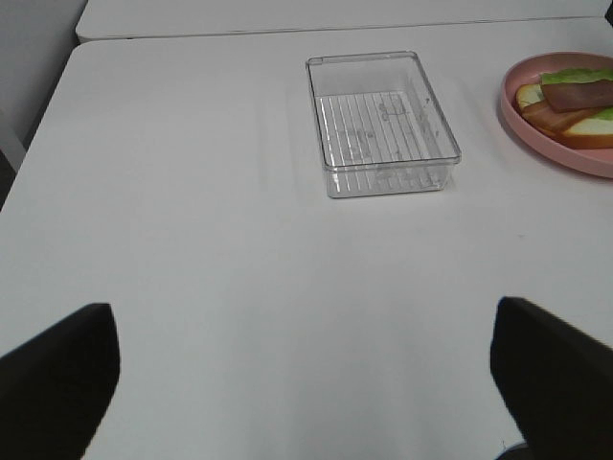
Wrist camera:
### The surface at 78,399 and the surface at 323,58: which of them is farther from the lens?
the surface at 323,58

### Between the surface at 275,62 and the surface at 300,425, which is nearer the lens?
the surface at 300,425

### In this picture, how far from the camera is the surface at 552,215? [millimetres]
roughly 459 millimeters

